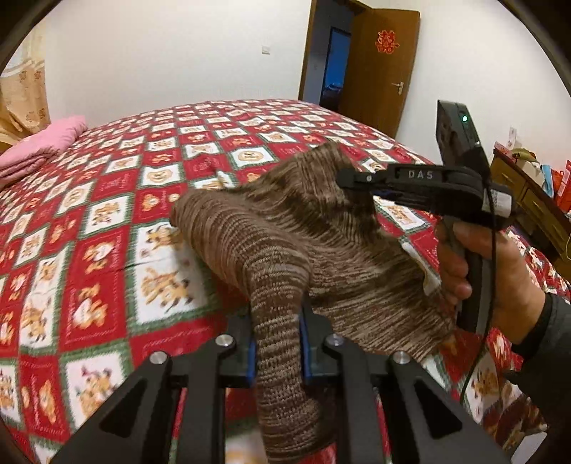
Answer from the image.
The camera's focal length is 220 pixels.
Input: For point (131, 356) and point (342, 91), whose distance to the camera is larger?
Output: point (342, 91)
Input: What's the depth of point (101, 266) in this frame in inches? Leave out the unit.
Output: 7.6
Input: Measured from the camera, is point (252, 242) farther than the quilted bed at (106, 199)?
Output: no
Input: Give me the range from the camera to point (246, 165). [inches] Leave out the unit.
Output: 15.3
